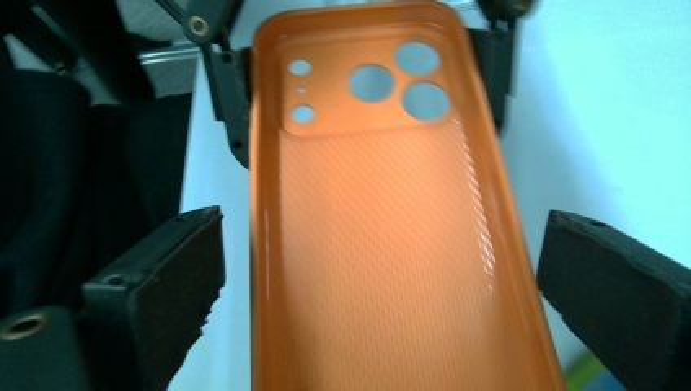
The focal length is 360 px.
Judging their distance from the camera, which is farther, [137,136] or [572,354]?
[137,136]

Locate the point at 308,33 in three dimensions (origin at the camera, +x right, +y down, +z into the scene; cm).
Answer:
(-1.5, -6.5, 14.3)

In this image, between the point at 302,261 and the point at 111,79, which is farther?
the point at 111,79

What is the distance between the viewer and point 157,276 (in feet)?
0.195

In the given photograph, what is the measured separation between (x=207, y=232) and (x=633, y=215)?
0.223 metres

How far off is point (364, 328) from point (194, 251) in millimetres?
55

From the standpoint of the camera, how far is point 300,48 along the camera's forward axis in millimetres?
144

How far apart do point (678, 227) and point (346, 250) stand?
0.645ft

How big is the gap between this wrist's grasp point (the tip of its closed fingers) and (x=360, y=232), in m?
0.007

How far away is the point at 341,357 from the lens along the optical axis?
101 mm

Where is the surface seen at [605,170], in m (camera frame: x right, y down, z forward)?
(0.153, -0.015, 0.207)

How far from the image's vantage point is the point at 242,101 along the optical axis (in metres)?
0.119

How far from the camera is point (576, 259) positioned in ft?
0.254

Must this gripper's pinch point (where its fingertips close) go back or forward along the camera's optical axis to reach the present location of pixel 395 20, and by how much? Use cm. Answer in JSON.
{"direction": "forward", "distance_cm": 2.7}

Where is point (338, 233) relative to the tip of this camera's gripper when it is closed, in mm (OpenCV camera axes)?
(-11, 6, 3)

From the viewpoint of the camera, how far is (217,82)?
0.370ft

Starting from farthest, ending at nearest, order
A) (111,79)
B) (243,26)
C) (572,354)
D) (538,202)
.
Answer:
(111,79), (243,26), (538,202), (572,354)

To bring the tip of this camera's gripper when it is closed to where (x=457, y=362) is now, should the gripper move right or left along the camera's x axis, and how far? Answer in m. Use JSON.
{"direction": "right", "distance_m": 0.023}

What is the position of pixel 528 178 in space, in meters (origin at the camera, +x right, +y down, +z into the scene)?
(0.108, -0.010, 0.208)

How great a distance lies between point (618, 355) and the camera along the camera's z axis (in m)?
0.069

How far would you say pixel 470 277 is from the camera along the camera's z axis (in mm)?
107

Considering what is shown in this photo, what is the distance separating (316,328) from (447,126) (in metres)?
0.083

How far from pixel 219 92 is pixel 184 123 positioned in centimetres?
24.9

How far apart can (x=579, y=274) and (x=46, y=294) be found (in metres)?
0.316

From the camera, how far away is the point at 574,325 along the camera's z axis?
0.263 ft

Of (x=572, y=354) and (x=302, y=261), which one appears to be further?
(x=572, y=354)

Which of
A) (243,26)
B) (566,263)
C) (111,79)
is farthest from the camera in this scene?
(111,79)
